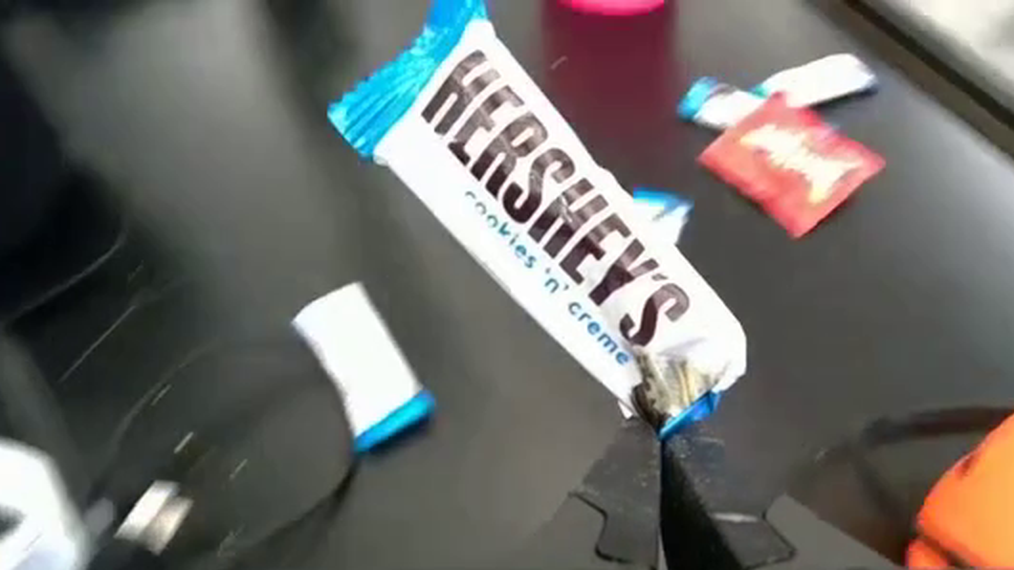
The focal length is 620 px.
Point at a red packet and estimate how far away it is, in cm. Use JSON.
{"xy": [783, 155], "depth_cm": 38.3}
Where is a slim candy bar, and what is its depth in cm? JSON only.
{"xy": [452, 117], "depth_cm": 9.7}
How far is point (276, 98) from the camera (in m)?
0.393
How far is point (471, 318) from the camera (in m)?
0.321
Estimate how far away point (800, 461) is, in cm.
29.4
